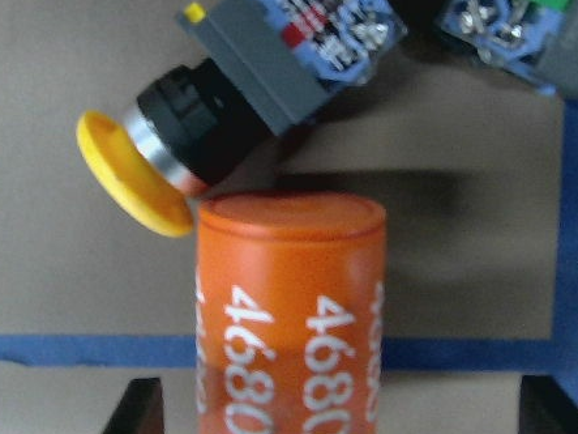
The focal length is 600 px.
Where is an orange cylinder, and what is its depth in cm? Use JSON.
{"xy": [290, 272], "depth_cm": 12.8}
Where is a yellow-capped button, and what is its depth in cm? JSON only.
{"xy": [142, 192], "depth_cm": 14.1}
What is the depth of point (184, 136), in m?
0.14
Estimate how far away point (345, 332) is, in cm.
13.4
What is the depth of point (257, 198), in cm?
15.5
